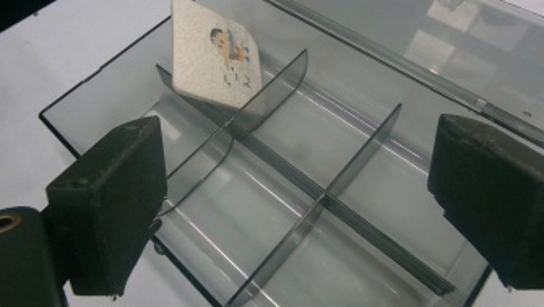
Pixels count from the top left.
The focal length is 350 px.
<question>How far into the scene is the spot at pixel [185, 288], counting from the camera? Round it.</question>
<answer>16 cm</answer>
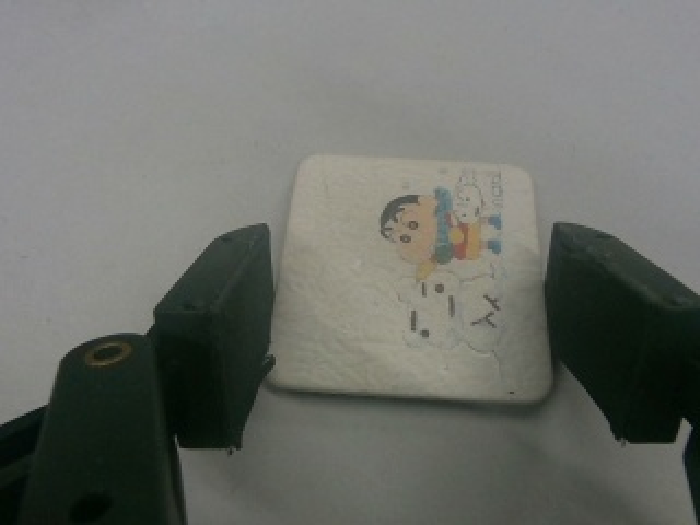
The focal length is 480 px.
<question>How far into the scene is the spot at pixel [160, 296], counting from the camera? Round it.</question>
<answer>11 cm</answer>
